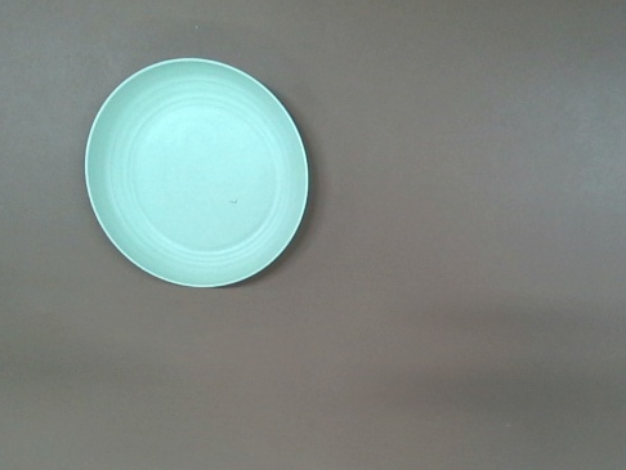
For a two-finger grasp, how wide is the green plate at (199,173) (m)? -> 0.226 m.
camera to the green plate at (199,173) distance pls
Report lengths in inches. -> 20.7 in.
